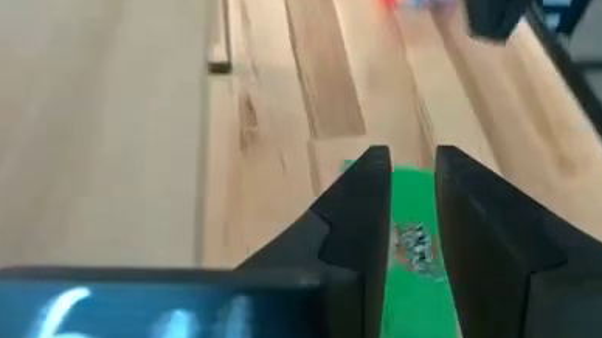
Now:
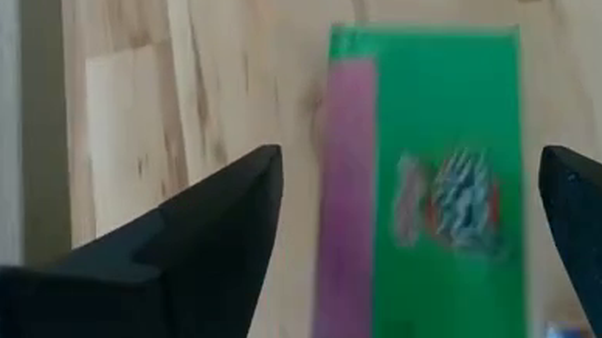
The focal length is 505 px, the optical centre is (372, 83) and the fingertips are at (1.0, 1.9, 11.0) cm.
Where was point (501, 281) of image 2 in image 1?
[442, 292]
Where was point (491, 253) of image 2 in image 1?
[433, 275]
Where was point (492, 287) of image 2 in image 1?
[434, 293]
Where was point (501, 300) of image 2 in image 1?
[442, 302]
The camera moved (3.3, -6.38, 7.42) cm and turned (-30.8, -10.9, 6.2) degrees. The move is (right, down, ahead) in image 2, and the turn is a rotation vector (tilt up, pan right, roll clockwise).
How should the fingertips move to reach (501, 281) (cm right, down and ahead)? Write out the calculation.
Match in image 1: (442, 292)
Lens distortion: small
Corrected for the turn = (442, 292) rotated by (30.8, 10.9, -6.2) degrees = (545, -2)
Shift in y = -2 - 281 = -283 px
Pixels from centre = -2 - 83 = -85 px
Depth = (focal length × move down - pixels from centre × move ahead) / shift = (505 × (-6.38) - (-85) × 7.42) / (-283) = (-3221.9 - (-630.7)) / (-283) = -2591.2 / (-283) = 9.2 cm
Right of the camera = (x - centre x) × depth / focal length = (501 - 372) × 9.2 / 505 = 2.4 cm
Down from the camera = (y - centre y) × depth / focal length = (281 - 83) × 9.2 / 505 = 3.6 cm
Offset = (right, down, depth) - fingertips = (2.4, 3.6, 9.2) - (1.0, 1.9, 11.0) = (1.4, 1.7, -1.8) cm
Between the fingers? maybe
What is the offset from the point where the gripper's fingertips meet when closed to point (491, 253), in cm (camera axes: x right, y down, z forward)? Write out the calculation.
Match in image 1: (433, 275)
Lens distortion: small
Corrected for the turn = (433, 275) rotated by (30.8, 10.9, -6.2) degrees = (536, -17)
Shift in y = -17 - 253 = -270 px
Pixels from centre = -17 - 83 = -100 px
Depth = (focal length × move down - pixels from centre × move ahead) / shift = (505 × (-6.38) - (-100) × 7.42) / (-270) = (-3221.9 - (-742)) / (-270) = -2479.9 / (-270) = 9.2 cm
Right of the camera = (x - centre x) × depth / focal length = (491 - 372) × 9.2 / 505 = 2.2 cm
Down from the camera = (y - centre y) × depth / focal length = (253 - 83) × 9.2 / 505 = 3.1 cm
Offset = (right, down, depth) - fingertips = (2.2, 3.1, 9.2) - (1.0, 1.9, 11.0) = (1.2, 1.2, -1.8) cm
Between the fingers? yes
